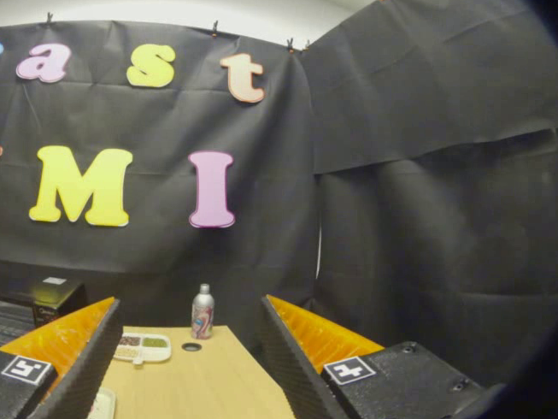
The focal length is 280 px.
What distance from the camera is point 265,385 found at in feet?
1.627

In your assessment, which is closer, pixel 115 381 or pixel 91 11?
pixel 115 381

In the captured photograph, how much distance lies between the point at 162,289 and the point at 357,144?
0.874 metres

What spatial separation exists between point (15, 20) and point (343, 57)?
59.27 inches

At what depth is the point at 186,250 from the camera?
34.72 inches

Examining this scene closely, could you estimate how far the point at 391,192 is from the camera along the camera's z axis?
0.801 meters

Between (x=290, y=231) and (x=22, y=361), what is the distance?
1.009 meters

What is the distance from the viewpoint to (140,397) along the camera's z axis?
36.9 centimetres

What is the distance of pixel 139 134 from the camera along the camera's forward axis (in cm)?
83.5

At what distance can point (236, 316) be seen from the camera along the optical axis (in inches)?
37.28

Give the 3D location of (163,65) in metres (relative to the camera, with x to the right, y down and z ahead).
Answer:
(-0.413, -0.652, 0.883)

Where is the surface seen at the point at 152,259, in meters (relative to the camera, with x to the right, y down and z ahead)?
(-0.405, 0.194, 0.825)

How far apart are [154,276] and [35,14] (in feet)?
4.847

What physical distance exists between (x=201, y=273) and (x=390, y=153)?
76.6 cm

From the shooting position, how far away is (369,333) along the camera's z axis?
0.789 meters

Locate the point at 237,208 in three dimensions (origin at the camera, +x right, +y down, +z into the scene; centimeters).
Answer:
(-14.8, -0.5, 97.7)

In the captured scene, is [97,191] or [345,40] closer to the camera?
[97,191]

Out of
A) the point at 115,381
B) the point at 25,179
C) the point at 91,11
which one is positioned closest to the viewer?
the point at 115,381

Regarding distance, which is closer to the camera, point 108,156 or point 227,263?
point 108,156

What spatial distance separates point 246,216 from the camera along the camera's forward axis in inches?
39.05

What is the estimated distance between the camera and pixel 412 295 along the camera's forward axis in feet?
2.294

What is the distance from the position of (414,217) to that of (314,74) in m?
0.830

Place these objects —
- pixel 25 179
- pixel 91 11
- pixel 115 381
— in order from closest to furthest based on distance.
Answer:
pixel 115 381
pixel 25 179
pixel 91 11
